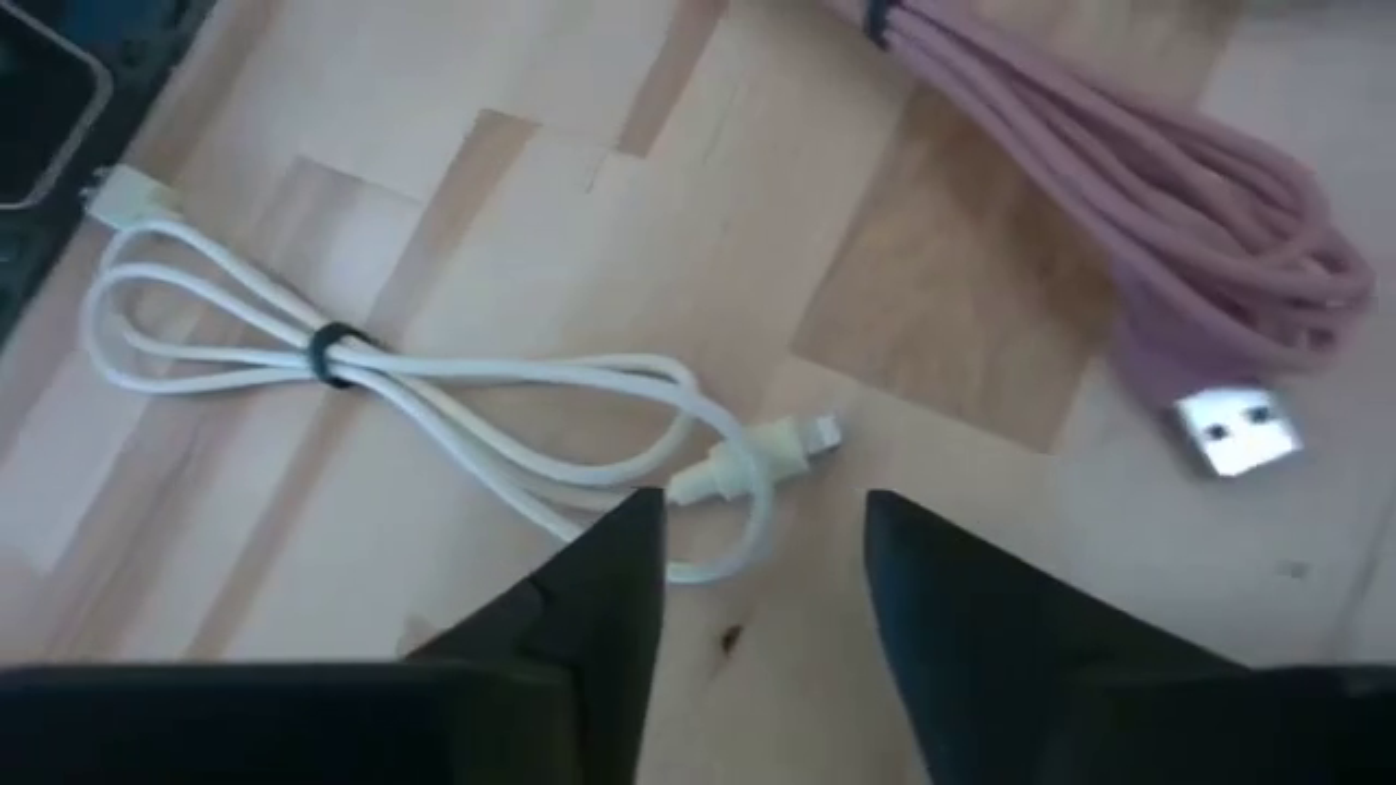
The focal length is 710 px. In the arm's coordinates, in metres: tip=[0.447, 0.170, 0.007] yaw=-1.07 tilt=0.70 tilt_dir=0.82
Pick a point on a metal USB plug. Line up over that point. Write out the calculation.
Metal USB plug: at (1237, 428)
Spot straight below the gripper: (777, 523)
Offset right in the image ~ 0.069 m
Offset up in the image ~ 0.011 m
Image right, in the arm's axes = (cos(yaw), sin(yaw)) = (cos(-1.07), sin(-1.07)) = (0.480, -0.877)
Image up, in the arm's axes = (-sin(yaw), cos(yaw)) = (0.877, 0.480)
Move = offset right * image right + offset up * image up = 0.069 * (0.480, -0.877) + 0.011 * (0.877, 0.480) = (0.043, -0.055) m
Goal = tip + move = (0.447, 0.170) + (0.043, -0.055) = (0.490, 0.115) m
Distance to move = sqrt(0.043**2 + (-0.055)**2) = 0.070 m
Lined up already (within 0.02 m)? 0.070 >= 0.02, so no
